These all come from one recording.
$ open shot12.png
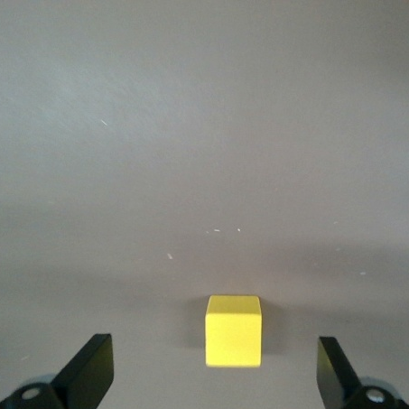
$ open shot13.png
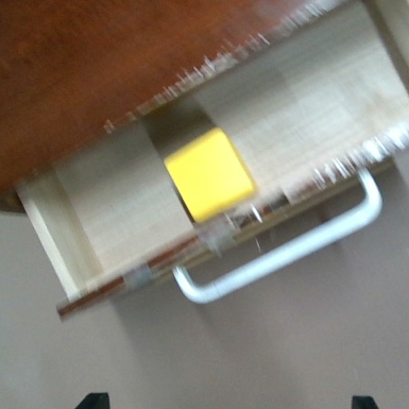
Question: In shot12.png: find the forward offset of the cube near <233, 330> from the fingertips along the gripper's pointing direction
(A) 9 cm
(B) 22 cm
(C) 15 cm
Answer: C

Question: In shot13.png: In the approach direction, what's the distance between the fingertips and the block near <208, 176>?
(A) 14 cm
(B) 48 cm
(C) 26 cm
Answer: A

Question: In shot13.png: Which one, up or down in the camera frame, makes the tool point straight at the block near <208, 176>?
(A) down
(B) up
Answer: B

